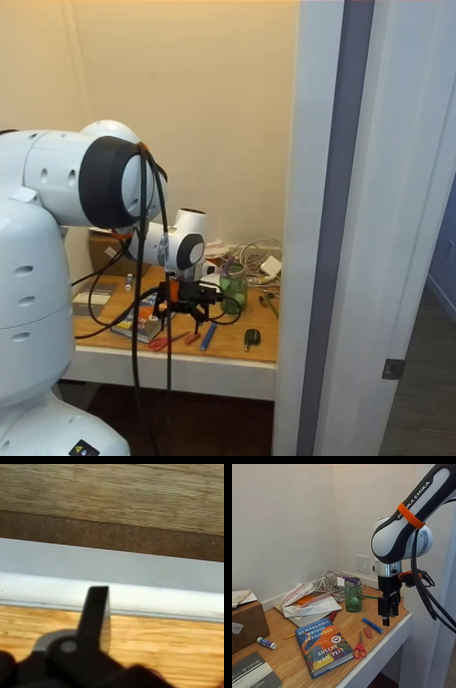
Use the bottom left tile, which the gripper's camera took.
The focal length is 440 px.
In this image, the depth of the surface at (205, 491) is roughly 1023 millimeters.
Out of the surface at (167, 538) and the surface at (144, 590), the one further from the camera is the surface at (167, 538).
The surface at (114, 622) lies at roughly 283 millimeters from the camera.
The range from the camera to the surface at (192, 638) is 290 millimeters.
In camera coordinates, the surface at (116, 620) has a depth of 283 millimeters.
